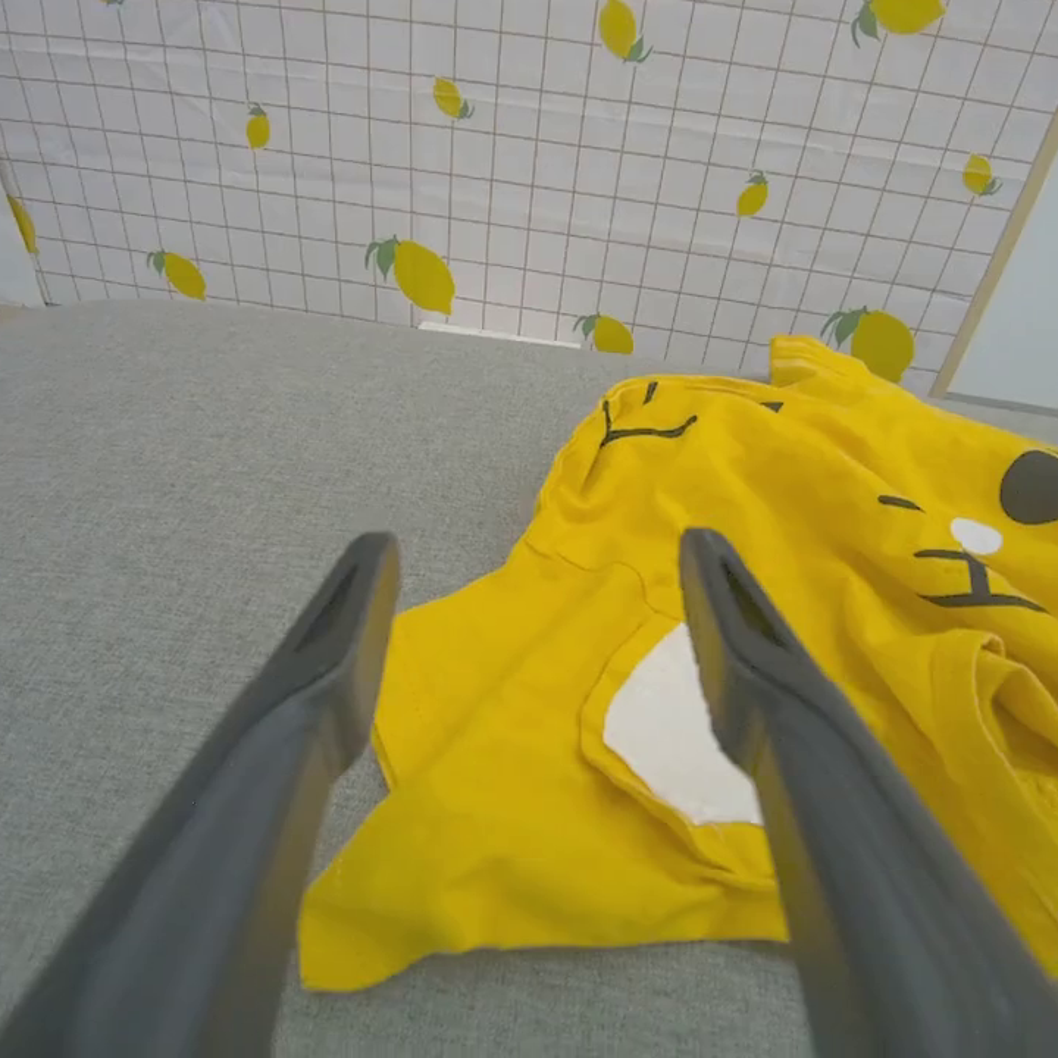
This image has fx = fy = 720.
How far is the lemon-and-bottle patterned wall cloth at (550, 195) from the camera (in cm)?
88.9
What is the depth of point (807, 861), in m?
0.06
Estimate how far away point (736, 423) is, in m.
0.27
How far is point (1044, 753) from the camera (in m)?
0.20
